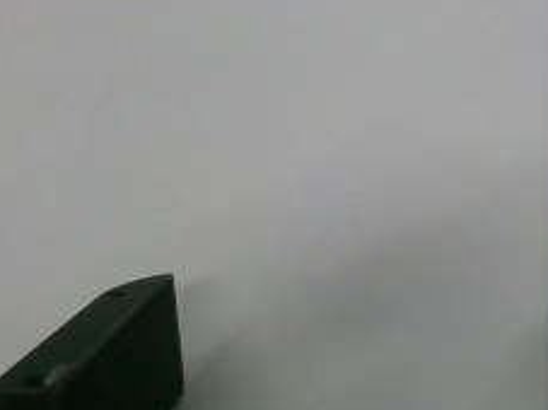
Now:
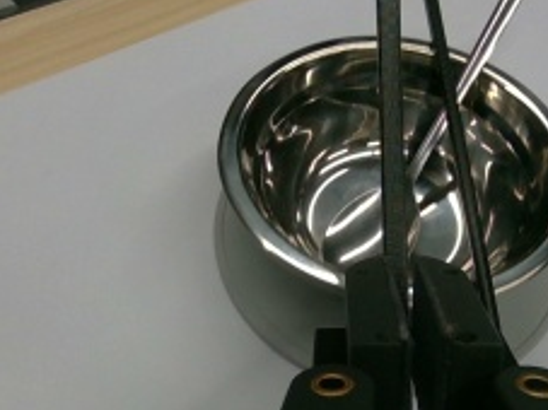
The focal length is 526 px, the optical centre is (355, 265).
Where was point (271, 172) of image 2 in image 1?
out of view
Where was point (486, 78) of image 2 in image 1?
out of view
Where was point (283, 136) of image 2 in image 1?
out of view
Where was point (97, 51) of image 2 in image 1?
out of view
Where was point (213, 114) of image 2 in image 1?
out of view
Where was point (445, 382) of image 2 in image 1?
on the gripper
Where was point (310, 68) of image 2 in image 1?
out of view
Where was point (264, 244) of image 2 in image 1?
out of view
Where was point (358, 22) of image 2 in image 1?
out of view
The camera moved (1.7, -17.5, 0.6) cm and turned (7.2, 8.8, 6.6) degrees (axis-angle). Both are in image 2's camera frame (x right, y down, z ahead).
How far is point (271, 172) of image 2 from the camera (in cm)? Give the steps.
In image 1: out of view, so can't triangulate
Depth by eye ≈ 21.6 cm
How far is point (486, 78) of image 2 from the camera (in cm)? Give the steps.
In image 1: out of view, so can't triangulate
Depth by eye ≈ 23.0 cm
